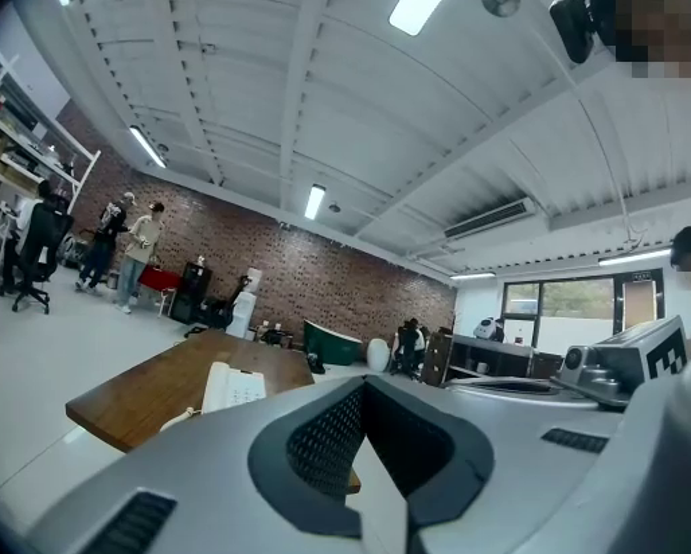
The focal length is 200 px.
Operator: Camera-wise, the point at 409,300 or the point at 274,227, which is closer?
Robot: The point at 274,227.
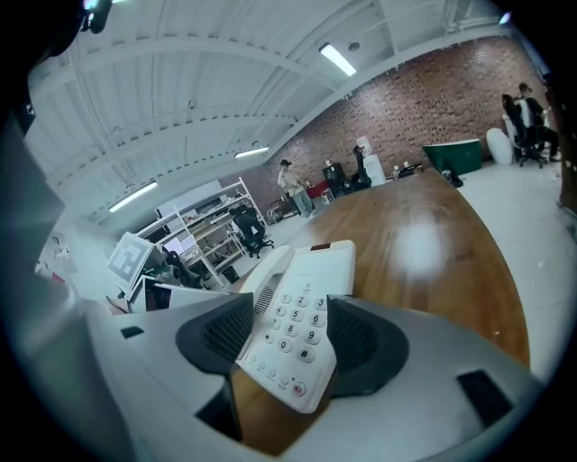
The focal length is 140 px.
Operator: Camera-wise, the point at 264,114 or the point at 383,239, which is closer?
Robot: The point at 383,239.
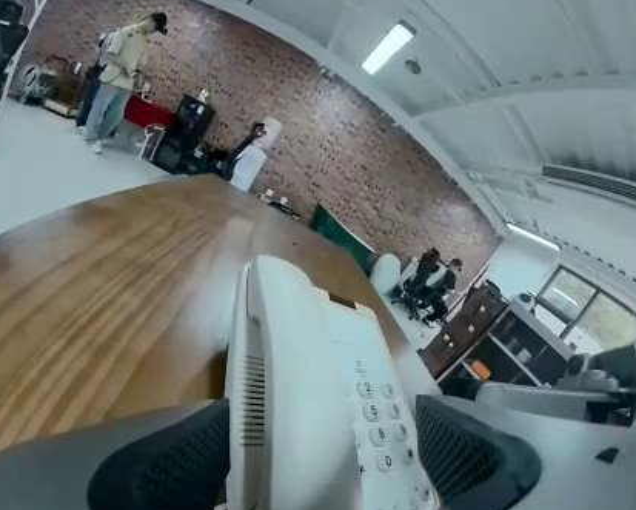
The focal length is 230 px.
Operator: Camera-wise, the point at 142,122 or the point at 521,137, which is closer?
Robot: The point at 521,137.
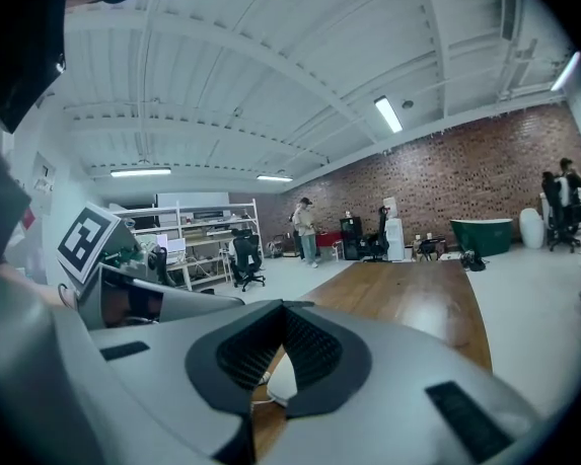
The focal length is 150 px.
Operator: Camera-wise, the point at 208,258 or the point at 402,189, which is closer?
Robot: The point at 402,189.
